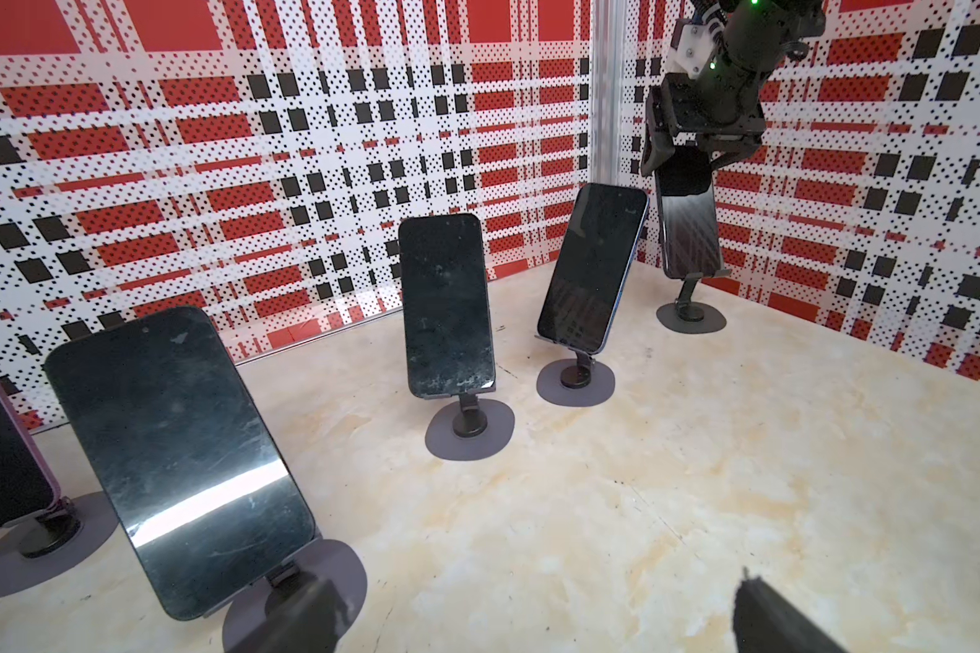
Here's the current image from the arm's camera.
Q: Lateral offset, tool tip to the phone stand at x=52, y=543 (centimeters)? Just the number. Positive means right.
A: -35.5
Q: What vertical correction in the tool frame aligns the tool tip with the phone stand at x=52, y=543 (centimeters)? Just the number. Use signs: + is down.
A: 16.1
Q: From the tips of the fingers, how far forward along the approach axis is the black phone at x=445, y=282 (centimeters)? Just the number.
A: 28.5
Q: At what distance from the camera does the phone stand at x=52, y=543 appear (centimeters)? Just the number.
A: 31.1
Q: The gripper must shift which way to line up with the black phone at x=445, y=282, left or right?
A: left
